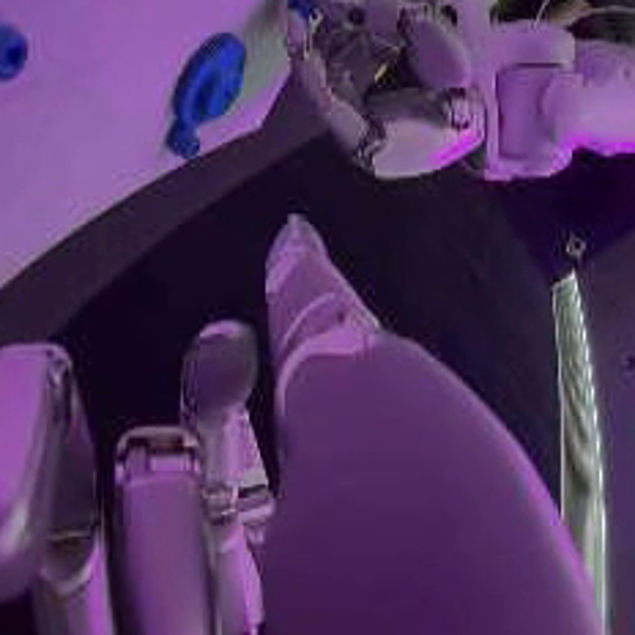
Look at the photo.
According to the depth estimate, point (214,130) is 32.8 centimetres from the camera.
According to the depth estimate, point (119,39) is 15.4 centimetres from the camera.
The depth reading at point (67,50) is 13.0 centimetres.
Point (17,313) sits 22.7 centimetres from the camera.
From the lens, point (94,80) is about 15.8 centimetres away.
